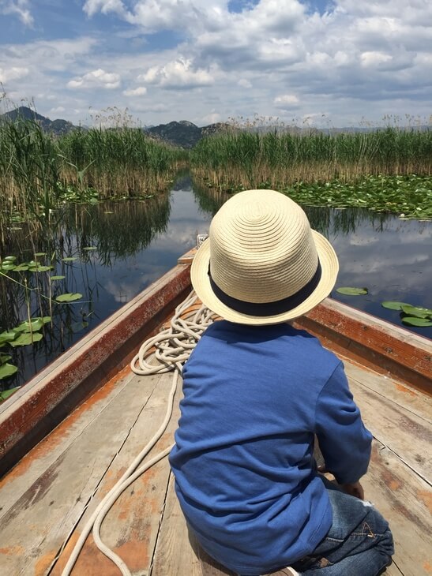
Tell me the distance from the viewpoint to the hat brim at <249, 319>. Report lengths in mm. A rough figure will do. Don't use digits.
Nine hundred ninety-one millimetres.
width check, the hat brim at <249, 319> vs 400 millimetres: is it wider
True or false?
False.
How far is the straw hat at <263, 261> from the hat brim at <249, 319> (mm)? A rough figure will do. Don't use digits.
One hundred two millimetres.
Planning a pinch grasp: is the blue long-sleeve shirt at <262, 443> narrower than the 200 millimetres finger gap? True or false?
False.
